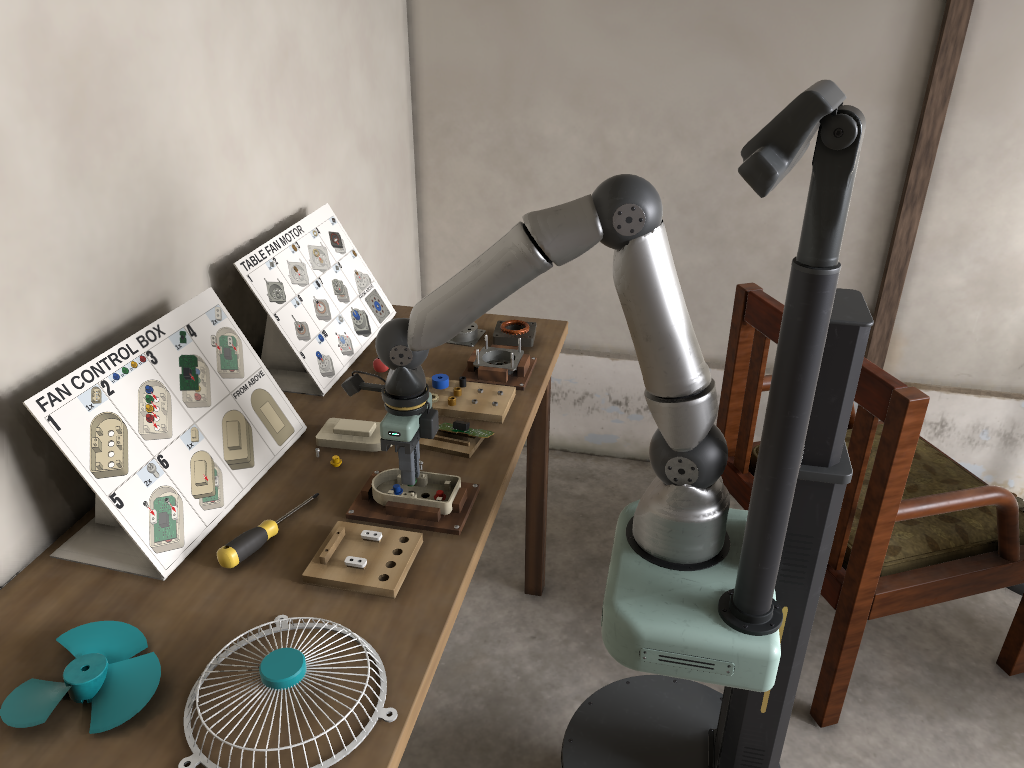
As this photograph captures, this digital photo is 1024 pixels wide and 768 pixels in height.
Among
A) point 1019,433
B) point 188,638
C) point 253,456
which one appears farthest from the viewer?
point 1019,433

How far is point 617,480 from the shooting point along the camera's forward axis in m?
2.78

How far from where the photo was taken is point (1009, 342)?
2462mm

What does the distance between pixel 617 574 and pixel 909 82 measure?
173.7cm

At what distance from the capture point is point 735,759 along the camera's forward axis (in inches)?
55.51

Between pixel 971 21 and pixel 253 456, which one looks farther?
pixel 971 21

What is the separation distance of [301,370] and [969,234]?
6.306ft

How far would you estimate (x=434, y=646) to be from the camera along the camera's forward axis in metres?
1.03

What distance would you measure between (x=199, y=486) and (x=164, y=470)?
6.3 centimetres

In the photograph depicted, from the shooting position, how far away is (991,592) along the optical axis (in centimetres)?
230.3

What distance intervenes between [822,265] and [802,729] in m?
1.42

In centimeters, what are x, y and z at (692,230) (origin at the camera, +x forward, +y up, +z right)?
(251.6, 47.6, 55.9)

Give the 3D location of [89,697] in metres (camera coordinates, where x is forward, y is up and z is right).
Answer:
(0.949, -0.367, -0.494)

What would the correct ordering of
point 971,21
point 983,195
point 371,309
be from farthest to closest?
point 983,195, point 971,21, point 371,309

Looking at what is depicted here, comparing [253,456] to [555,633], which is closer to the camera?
[253,456]

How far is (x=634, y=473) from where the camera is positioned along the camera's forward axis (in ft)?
9.25

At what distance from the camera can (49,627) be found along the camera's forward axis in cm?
105.7

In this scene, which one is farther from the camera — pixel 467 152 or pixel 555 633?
pixel 467 152

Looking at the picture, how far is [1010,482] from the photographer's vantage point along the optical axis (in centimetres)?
262.4

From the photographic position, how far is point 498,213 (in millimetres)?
2628

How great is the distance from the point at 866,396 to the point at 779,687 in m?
0.61

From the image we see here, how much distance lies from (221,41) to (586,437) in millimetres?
1808

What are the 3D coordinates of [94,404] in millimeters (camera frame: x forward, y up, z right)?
(1131, -29, -582)
